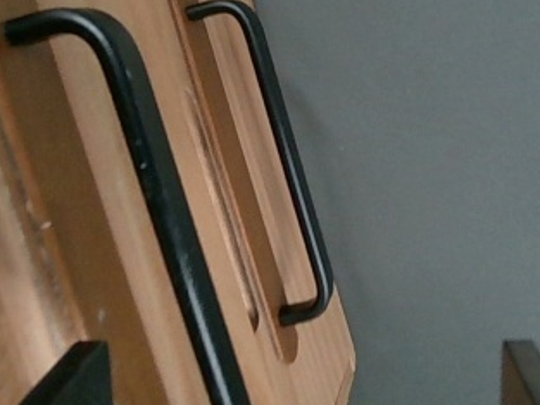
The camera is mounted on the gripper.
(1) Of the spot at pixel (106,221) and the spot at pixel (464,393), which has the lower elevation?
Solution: spot at pixel (464,393)
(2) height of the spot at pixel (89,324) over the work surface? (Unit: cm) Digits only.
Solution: 29.3
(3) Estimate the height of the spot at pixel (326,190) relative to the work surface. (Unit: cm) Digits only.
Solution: 0.0
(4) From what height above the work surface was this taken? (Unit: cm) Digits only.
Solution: 44.4
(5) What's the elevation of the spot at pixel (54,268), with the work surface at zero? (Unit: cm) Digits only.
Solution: 29.8
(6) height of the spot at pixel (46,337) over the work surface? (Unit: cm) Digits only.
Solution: 30.5
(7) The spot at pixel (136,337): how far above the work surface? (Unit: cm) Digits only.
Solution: 27.4
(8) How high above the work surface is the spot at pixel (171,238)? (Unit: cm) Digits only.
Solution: 27.4
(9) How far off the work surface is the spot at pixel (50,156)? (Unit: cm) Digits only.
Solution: 28.3
